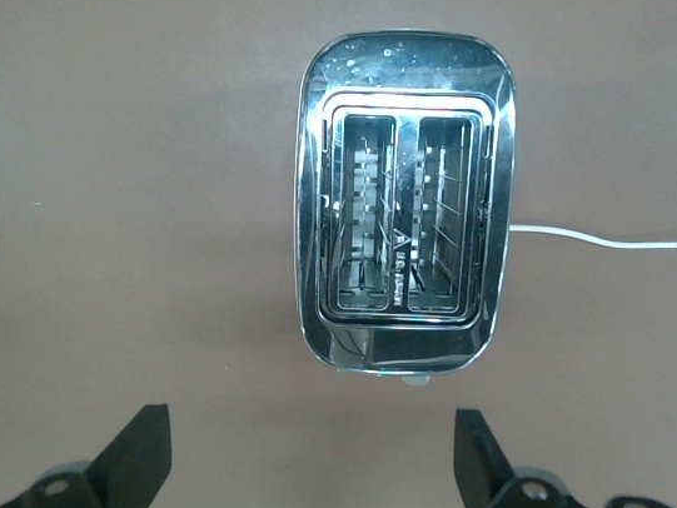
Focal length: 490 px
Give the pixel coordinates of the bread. I can't see the bread here.
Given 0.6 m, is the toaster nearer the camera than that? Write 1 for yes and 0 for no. 1
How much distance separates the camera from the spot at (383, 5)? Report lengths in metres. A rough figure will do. 0.48 m
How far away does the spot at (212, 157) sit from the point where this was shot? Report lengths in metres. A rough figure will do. 0.52 m
